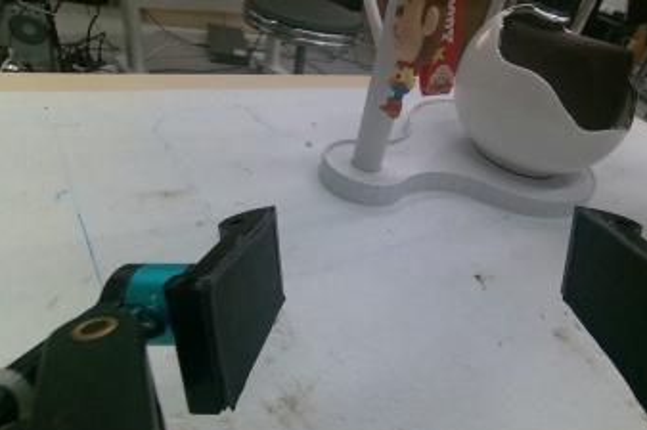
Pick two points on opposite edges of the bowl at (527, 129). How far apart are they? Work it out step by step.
True span ~ 10.9 cm
Edge pixels: (507, 168), (575, 33)
Span in pixels = sqrt((575 - 507)**2 + (168 - 33)**2) = 151 px
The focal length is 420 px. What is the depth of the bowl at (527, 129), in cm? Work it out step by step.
Depth = focal length * true span / span in pixels = 420 * 10.9 / 151 = 30.3 cm
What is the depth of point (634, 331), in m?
0.080
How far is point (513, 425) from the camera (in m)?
0.170
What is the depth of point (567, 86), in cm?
29.8
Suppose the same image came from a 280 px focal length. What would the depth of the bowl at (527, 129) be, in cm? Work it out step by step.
Depth = focal length * true span / span in pixels = 280 * 10.9 / 151 = 20.2 cm
